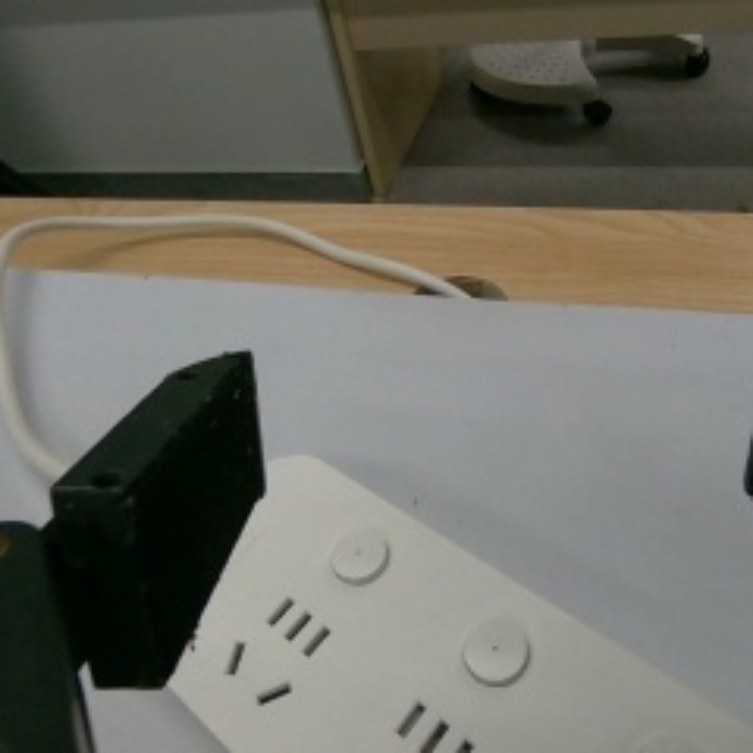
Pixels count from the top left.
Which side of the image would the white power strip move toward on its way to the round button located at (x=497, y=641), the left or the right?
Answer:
right
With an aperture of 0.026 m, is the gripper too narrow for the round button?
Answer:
no
